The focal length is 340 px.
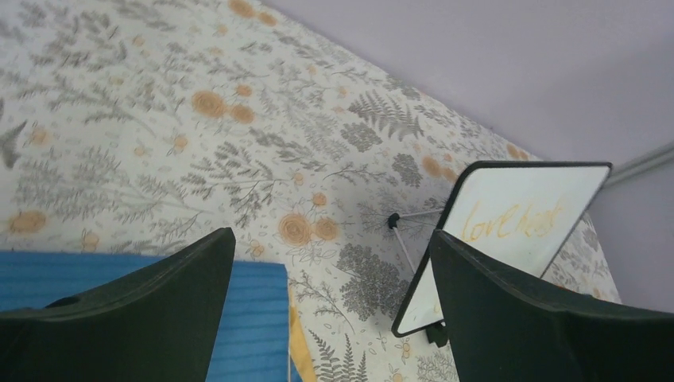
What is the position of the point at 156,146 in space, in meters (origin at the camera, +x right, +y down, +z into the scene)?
(-0.189, -0.050, 0.351)

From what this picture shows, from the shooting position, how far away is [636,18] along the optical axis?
52.9 cm

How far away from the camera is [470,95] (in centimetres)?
67.8

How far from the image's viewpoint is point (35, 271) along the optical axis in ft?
0.83

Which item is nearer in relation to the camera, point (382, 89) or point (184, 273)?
point (184, 273)

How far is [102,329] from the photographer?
0.213ft

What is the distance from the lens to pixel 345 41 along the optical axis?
0.60 metres

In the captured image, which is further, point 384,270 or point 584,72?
point 584,72

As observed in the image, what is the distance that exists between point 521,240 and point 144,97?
0.46m

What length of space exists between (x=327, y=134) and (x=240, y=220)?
0.615 ft

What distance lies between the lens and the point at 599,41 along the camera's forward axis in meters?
0.56

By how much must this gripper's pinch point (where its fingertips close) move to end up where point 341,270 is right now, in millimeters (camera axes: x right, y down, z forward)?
(5, 69, 248)

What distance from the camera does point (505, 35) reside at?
56.6 centimetres

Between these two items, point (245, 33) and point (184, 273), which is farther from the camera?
point (245, 33)

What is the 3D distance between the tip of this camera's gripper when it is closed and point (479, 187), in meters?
0.19

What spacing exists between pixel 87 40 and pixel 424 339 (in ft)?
1.67

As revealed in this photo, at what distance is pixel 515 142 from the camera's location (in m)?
0.78

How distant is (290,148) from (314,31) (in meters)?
0.26

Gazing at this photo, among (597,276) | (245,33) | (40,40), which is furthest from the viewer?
(597,276)

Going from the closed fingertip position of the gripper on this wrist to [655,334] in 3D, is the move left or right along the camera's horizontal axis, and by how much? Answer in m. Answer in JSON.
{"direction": "right", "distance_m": 0.045}

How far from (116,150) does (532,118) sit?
2.442 feet

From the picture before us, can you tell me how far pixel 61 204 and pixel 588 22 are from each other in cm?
73.8

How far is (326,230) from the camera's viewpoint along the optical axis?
41.0 centimetres

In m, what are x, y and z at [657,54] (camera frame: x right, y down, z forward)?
(0.543, -0.238, 0.577)

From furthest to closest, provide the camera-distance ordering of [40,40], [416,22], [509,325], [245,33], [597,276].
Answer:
[597,276] → [416,22] → [245,33] → [40,40] → [509,325]

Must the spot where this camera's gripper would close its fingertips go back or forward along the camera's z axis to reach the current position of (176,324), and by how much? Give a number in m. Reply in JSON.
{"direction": "back", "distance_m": 0.054}

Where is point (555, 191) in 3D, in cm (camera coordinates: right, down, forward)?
(24.3, -0.4, 37.9)
